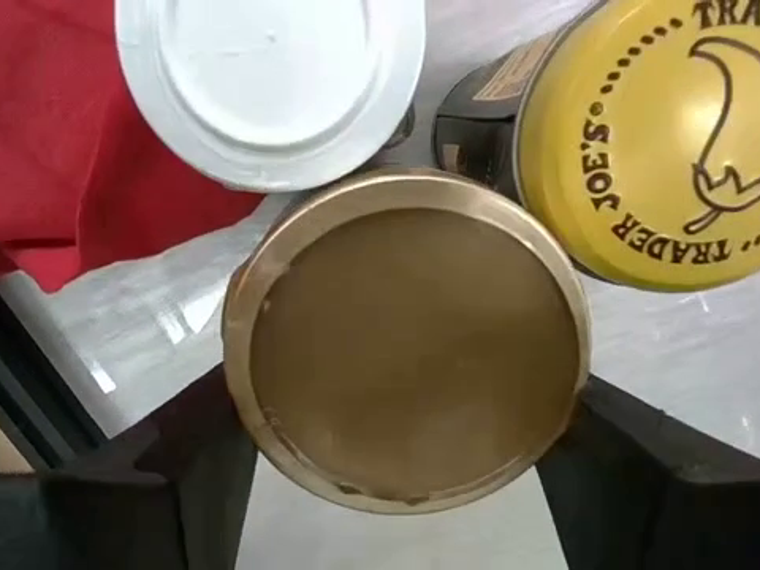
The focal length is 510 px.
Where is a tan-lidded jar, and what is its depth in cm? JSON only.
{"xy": [404, 341], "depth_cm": 8.2}
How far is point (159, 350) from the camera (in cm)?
20.5
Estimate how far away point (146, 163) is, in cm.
14.2
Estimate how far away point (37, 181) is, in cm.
14.3
